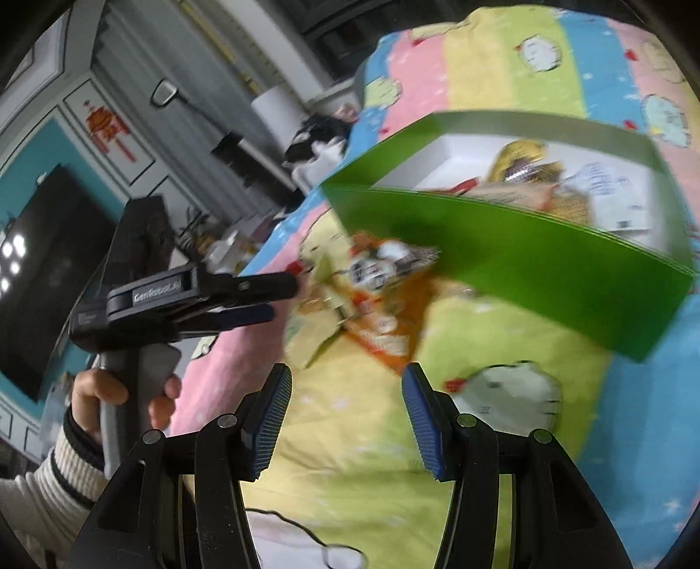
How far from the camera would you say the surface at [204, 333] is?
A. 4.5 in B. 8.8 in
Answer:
B
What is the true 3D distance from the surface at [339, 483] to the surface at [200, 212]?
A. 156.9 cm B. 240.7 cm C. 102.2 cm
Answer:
B
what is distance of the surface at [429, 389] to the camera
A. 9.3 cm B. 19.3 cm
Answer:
A
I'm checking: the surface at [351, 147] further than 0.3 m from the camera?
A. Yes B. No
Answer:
A
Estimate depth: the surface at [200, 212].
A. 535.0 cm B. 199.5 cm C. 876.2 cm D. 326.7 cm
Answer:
B
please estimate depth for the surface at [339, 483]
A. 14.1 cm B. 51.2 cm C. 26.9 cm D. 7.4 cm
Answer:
A
